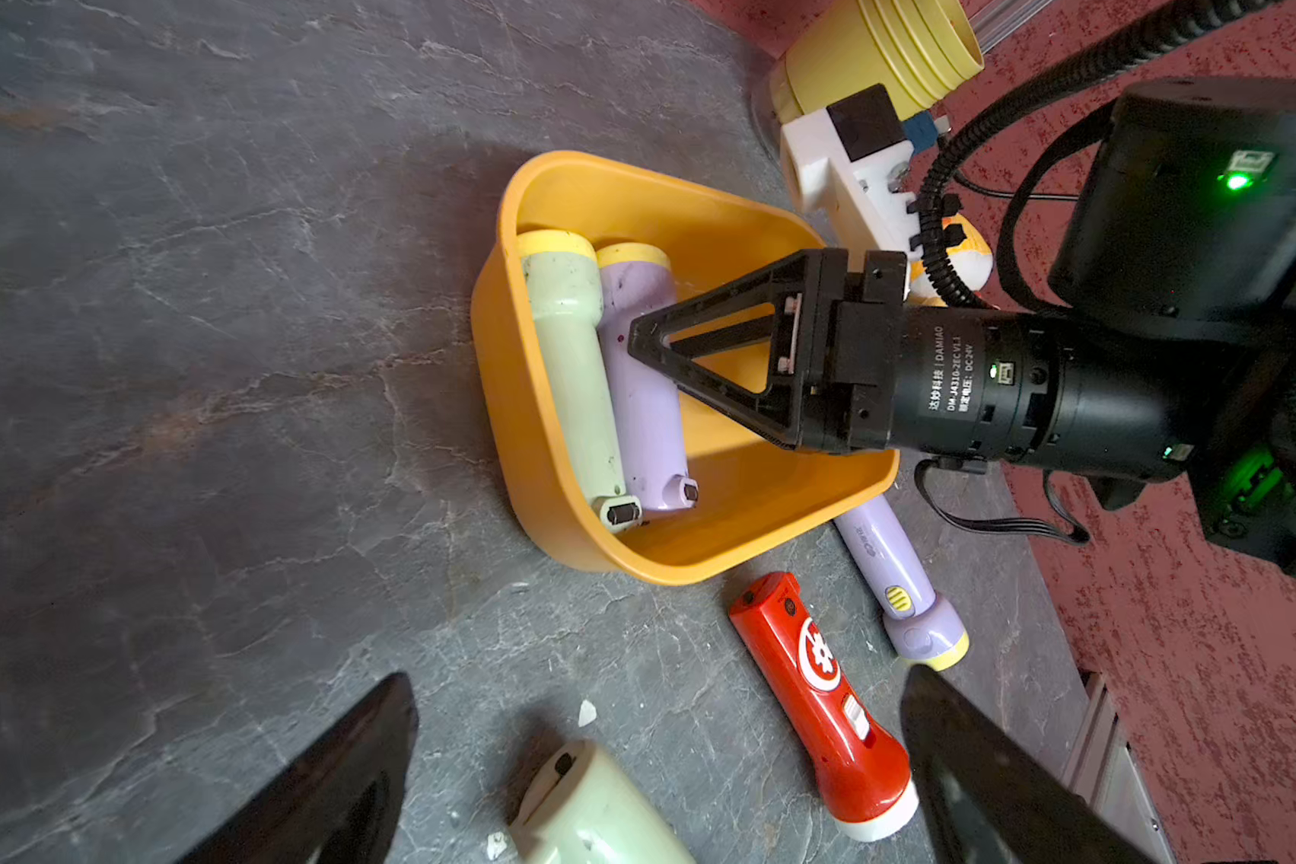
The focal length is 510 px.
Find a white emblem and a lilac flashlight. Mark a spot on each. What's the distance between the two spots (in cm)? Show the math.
White emblem: pixel (819, 679), depth ≈ 25.1 cm
Lilac flashlight: pixel (641, 402), depth ≈ 22.7 cm
Gap across the image ≈ 15.3 cm
Depth gap = 25.1 - 22.7 = 2.4 cm
Straight-line distance = sqrt(gap across the image^2 + depth gap^2) = sqrt(15.3^2 + 2.4^2) = 15.5 cm
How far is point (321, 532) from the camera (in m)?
0.170
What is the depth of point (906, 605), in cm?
33.4
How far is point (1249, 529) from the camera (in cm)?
15.7
